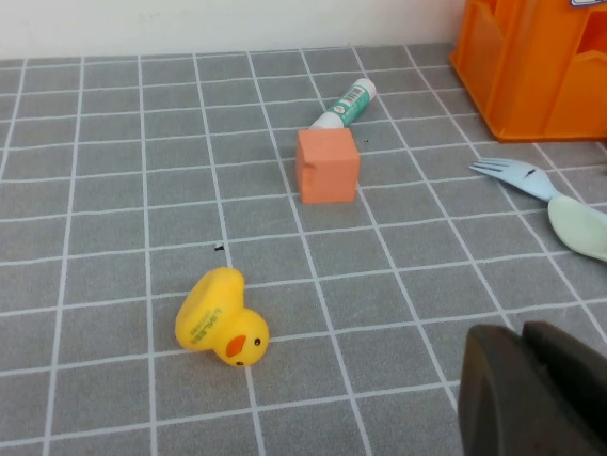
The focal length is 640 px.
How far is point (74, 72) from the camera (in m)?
0.589
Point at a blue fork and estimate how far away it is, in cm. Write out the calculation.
Position in the image: (516, 177)
Endpoints: (483, 159), (559, 192)
Size in the image = sqrt((559 - 483)**2 + (192 - 159)**2) = 83 px
True size ~ 5.9 cm
Depth = focal length * true size / size in the image = 640 * 5.9 / 83 = 45.5 cm
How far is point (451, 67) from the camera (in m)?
0.596
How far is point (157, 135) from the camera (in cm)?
51.2
